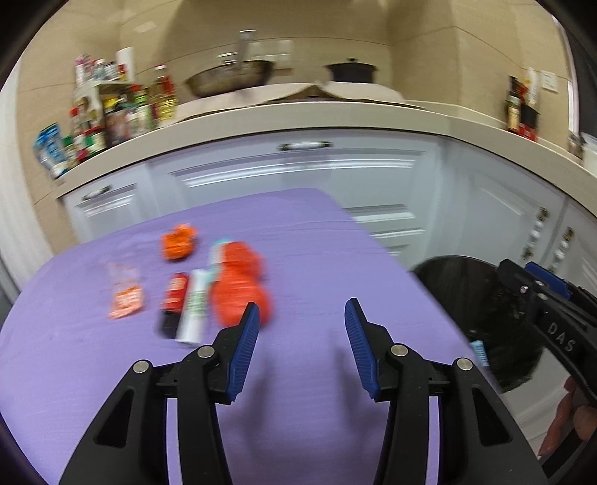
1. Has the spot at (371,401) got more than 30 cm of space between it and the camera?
No
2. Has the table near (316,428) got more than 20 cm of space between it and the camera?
No
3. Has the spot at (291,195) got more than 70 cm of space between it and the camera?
No
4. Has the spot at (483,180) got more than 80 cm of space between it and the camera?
No
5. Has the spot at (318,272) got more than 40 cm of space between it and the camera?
No
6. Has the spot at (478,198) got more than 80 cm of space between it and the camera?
No
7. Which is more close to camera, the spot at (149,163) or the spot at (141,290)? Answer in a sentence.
Between the spot at (149,163) and the spot at (141,290), the one closer to the camera is the spot at (141,290).
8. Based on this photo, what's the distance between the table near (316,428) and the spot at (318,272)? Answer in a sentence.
A straight line from the table near (316,428) to the spot at (318,272) would be 15.4 cm long.
